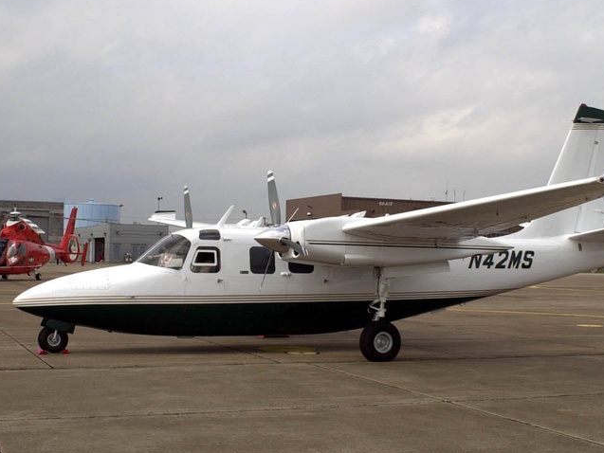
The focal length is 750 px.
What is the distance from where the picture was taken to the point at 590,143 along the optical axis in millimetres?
14996

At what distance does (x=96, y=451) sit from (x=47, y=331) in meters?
6.58

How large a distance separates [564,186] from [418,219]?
2330 mm

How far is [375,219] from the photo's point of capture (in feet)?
40.6

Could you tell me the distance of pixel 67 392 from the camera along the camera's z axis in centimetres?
911

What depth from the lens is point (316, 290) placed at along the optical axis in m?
13.5

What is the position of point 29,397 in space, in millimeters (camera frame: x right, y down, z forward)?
(-3175, 1998, 8730)

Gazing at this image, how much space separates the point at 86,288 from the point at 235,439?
6.20 metres

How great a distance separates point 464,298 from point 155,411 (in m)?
8.06

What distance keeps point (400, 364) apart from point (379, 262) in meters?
1.79

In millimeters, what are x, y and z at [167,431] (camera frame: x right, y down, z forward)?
(-1301, 1984, 7217)

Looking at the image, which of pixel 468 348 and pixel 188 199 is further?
pixel 188 199

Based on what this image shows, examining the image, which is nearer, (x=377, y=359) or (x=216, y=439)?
(x=216, y=439)

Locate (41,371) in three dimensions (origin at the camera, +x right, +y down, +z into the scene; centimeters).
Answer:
(-371, 207, 1067)

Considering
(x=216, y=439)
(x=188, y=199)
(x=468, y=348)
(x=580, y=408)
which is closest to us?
(x=216, y=439)

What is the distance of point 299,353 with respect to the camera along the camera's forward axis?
44.0ft

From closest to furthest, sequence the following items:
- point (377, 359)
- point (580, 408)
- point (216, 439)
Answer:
point (216, 439) < point (580, 408) < point (377, 359)

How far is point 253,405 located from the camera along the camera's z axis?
28.3 ft

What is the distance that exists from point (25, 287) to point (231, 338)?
69.2 feet

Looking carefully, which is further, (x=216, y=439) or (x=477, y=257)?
(x=477, y=257)

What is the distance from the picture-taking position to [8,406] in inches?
323

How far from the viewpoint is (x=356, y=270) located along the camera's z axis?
45.0ft

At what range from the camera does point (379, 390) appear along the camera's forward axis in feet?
32.0
